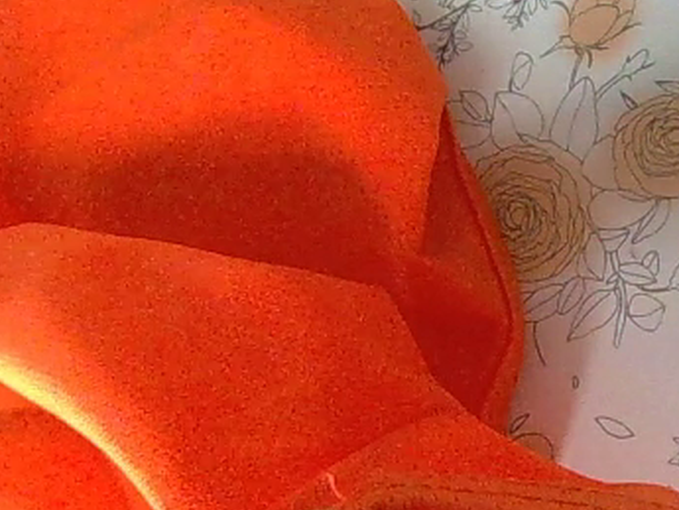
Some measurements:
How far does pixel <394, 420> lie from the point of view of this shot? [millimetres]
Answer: 144 millimetres
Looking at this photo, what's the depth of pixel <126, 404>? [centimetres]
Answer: 14.3 centimetres
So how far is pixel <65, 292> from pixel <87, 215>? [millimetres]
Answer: 96 millimetres
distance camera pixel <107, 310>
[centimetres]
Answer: 16.0 centimetres
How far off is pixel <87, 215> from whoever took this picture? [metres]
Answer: 0.255 metres
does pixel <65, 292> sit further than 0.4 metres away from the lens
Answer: no
